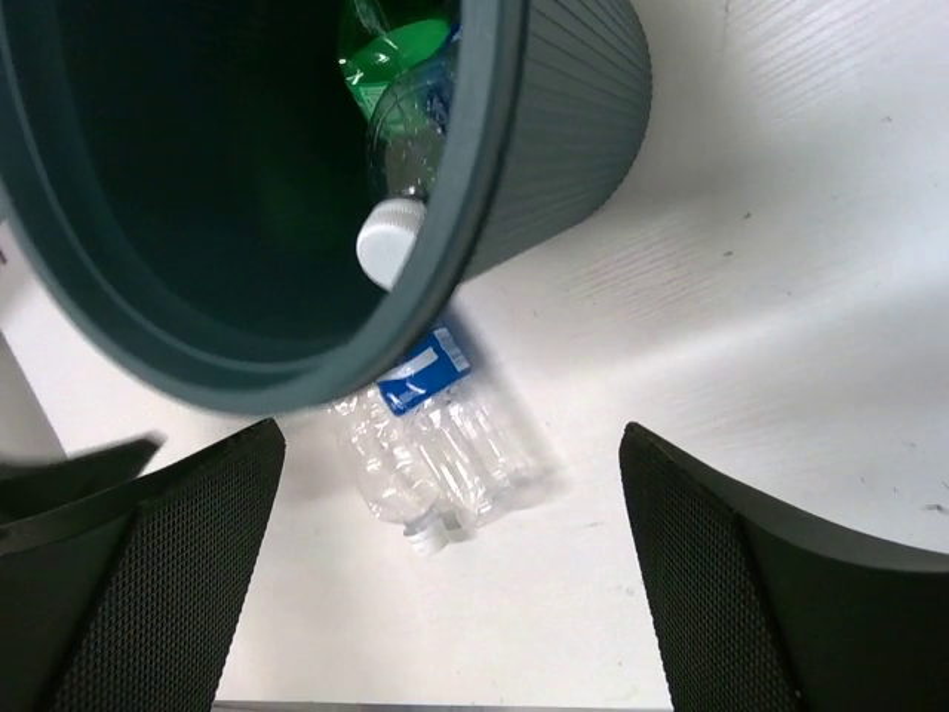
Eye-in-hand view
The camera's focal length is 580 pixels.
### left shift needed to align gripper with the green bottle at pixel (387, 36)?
yes

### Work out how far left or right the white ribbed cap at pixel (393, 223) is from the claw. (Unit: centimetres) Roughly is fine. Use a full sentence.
To line the gripper up with the white ribbed cap at pixel (393, 223), it needs to move 2 cm to the left.

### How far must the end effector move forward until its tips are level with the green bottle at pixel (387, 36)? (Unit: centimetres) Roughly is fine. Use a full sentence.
In the pointing direction, the distance still to close between the jaws and the green bottle at pixel (387, 36) is 23 cm.

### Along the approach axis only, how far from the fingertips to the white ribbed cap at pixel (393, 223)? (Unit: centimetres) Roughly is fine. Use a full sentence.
Counting only the direction the gripper points, the white ribbed cap at pixel (393, 223) is ahead of the jaw tips by 6 cm.

